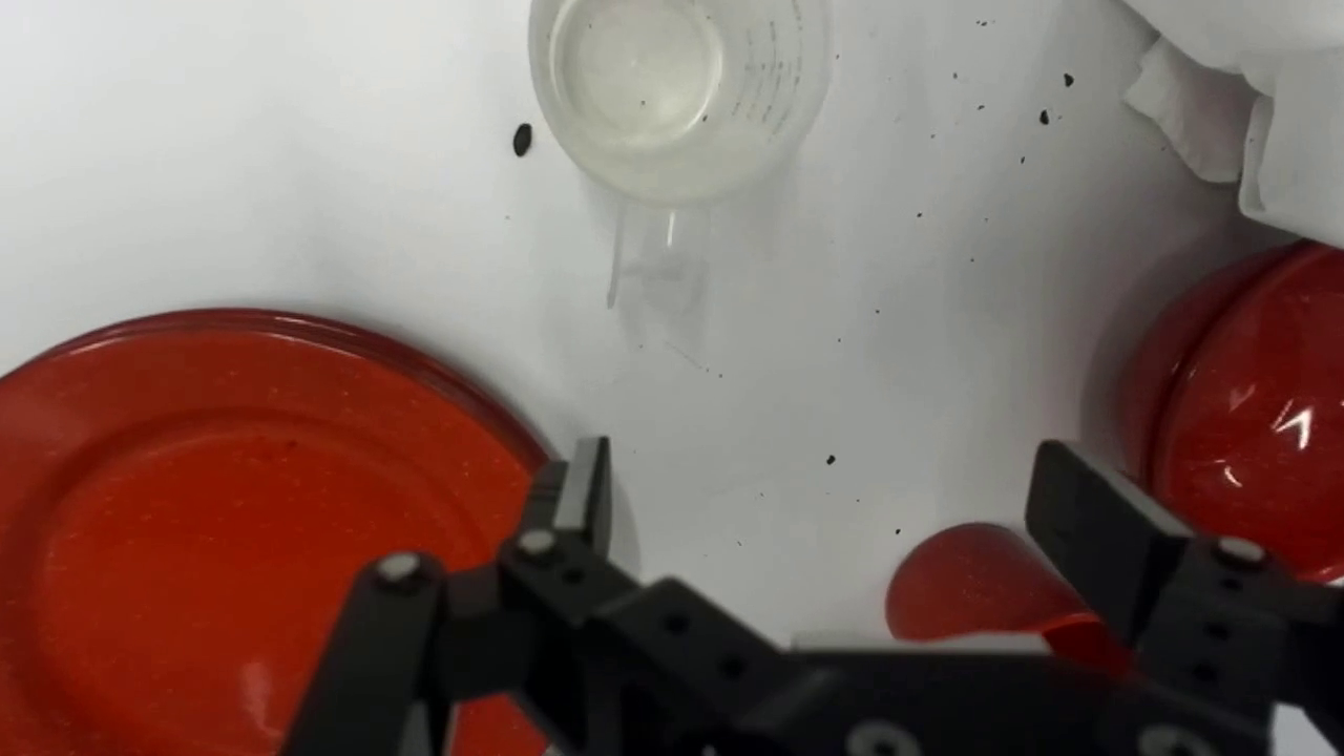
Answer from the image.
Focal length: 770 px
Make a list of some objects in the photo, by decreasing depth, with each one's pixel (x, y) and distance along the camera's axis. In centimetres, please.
red bowl: [1232, 413]; 36.8 cm
red cup: [974, 578]; 33.9 cm
crumpled white paper towel: [1252, 90]; 30.4 cm
red plate: [191, 503]; 30.4 cm
clear measuring cup: [675, 107]; 29.1 cm

